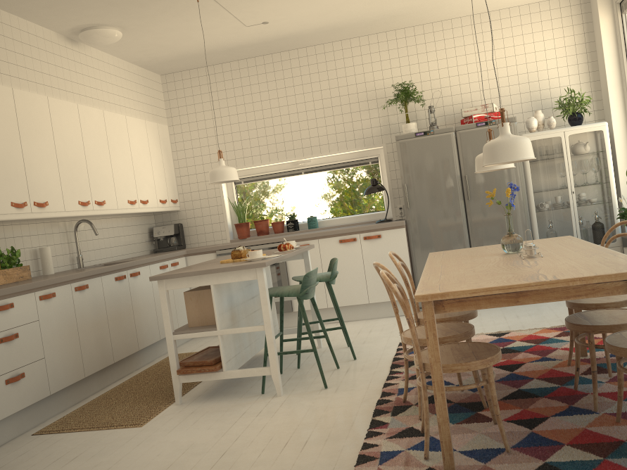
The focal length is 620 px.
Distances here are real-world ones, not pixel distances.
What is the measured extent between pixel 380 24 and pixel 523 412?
14.3ft

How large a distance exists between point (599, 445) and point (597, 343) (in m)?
1.69

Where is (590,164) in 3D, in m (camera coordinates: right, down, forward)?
(2.57, -0.65, 5.72)

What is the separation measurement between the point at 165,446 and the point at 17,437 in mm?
1195

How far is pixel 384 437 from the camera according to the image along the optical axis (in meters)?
2.97

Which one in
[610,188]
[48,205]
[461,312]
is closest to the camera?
[461,312]

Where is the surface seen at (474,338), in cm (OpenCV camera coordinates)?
(123, 79, 472)

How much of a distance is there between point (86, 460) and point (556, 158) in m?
4.65

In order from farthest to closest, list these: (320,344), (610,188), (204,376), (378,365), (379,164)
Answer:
(379,164) > (610,188) > (320,344) > (378,365) > (204,376)

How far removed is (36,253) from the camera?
5.12 meters

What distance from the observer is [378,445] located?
2865mm

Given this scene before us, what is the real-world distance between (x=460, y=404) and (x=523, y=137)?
147cm

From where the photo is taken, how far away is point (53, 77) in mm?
5087

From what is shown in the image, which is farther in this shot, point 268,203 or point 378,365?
point 268,203

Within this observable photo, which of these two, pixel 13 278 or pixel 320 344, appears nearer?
pixel 13 278

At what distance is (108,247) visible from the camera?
6.17 m

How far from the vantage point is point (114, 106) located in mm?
5974

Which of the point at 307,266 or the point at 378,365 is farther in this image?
the point at 307,266

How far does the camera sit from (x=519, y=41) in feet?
20.4

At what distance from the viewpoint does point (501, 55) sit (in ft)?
20.5

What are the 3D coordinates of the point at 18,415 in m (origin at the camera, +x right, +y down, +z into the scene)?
(-1.85, 1.13, 3.97)

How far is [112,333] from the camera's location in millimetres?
5017

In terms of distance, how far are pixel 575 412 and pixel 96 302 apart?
3506 millimetres
